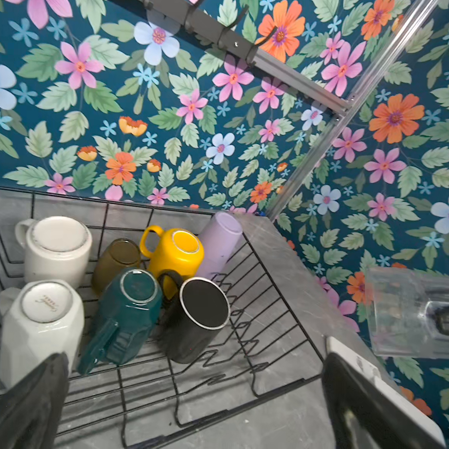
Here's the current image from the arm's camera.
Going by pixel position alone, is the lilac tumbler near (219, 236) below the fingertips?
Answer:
no
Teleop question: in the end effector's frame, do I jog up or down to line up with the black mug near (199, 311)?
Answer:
down
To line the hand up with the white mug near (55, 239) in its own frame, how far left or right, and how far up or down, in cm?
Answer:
18.8 cm left / 9.2 cm down
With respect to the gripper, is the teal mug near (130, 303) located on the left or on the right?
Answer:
left
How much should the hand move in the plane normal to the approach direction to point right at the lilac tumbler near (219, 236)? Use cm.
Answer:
4.8 cm right / 14.6 cm down
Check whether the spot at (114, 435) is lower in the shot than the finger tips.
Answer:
yes
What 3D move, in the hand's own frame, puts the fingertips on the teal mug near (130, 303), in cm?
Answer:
7.3 cm left / 12.6 cm down / 16.7 cm forward
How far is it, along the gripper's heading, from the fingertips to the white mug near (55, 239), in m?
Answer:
~0.247 m
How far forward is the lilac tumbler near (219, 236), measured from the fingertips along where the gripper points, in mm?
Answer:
~346 mm
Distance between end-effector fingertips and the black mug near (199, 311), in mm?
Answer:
~267 mm
